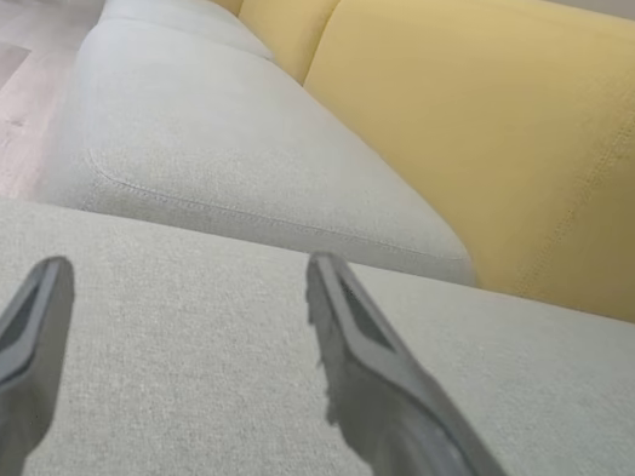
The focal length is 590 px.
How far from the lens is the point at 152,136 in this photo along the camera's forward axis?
0.730 metres

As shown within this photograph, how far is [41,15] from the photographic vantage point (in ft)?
9.540

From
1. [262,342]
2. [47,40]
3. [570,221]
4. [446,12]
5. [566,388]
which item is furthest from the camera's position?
[47,40]

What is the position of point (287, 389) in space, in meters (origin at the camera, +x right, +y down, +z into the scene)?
(-0.018, 0.087, 0.350)

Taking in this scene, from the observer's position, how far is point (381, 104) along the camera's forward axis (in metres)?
1.303

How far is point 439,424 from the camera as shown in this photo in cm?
7.5

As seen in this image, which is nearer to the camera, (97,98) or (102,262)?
(102,262)

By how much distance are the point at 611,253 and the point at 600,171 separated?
0.115 meters

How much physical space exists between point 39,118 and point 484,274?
1.330m

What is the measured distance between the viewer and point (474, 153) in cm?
98.2

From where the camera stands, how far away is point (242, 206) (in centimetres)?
69.6

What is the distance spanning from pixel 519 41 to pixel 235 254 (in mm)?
680

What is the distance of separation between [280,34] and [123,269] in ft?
6.003

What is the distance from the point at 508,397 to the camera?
0.440m

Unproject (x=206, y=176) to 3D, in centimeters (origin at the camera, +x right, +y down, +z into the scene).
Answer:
(-13.2, -7.5, 70.1)

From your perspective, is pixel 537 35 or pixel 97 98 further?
pixel 537 35

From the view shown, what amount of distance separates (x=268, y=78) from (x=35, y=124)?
0.717 m

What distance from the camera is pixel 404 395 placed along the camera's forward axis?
0.078m

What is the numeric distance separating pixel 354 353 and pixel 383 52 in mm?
1349

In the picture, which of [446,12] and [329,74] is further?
[329,74]

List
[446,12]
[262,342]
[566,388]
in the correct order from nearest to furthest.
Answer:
[262,342] → [566,388] → [446,12]

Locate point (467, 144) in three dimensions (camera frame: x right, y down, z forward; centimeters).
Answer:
(23.0, -14.9, 100.4)

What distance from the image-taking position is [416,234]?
82.2 cm
